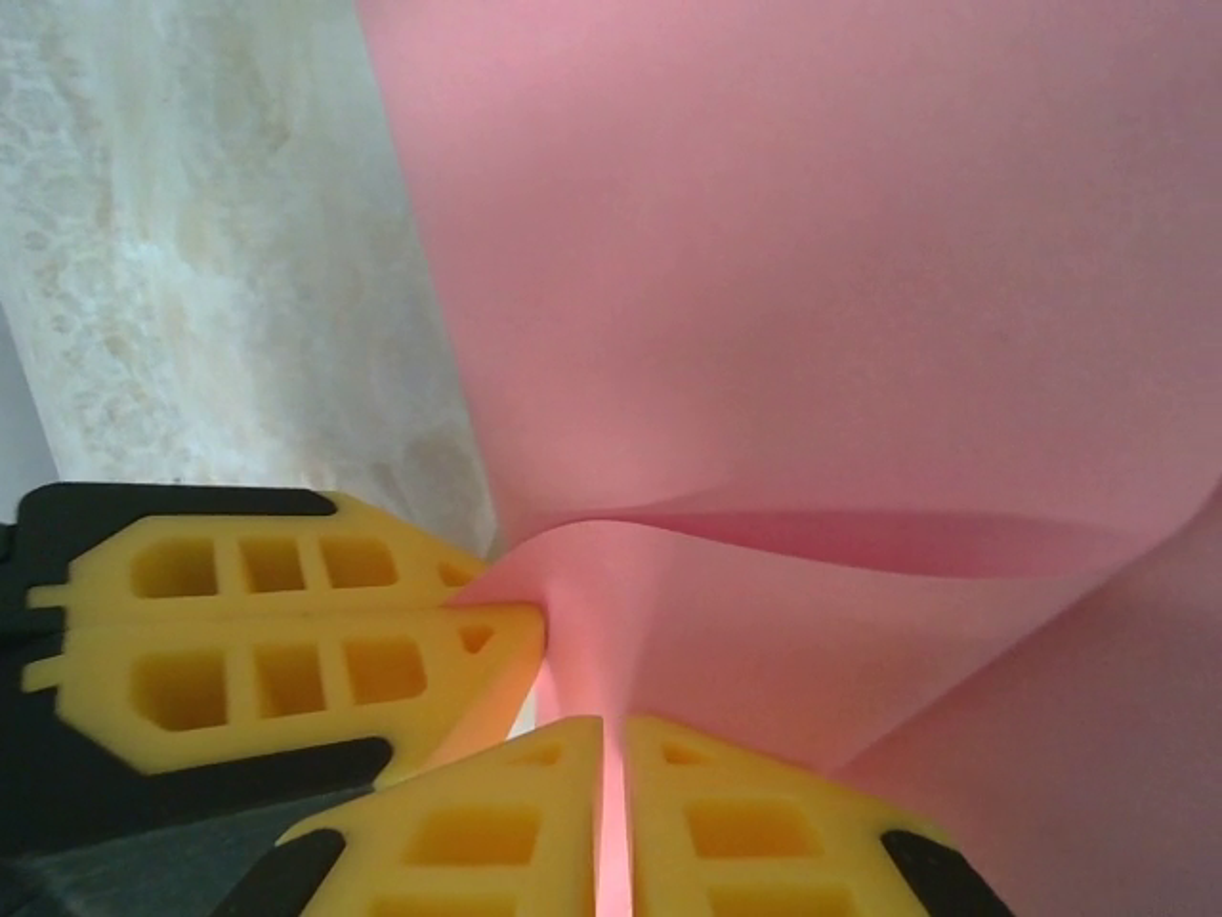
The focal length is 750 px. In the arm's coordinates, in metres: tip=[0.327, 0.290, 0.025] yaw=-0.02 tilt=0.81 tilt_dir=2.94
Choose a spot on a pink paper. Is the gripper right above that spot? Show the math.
Pink paper: at (829, 295)
Going straight down, the gripper lands at: (676, 711)
Error right in the picture: about 0.016 m
Error up in the picture: about 0.055 m
Picture right, in the arm's axes = (cos(yaw), sin(yaw)) = (cos(-0.02), sin(-0.02)) = (1.000, -0.020)
Picture up, in the arm's axes = (-sin(yaw), cos(yaw)) = (0.020, 1.000)
Move = error right * picture right + error up * picture up = 0.016 * (1.000, -0.020) + 0.055 * (0.020, 1.000) = (0.017, 0.055) m
Target = tip + move = (0.327, 0.290) + (0.017, 0.055) = (0.344, 0.345) m
Distance to move = sqrt(0.017^2 + 0.055^2) = 0.058 m
Lined up (within 0.02 m)? 0.058 >= 0.02, so no
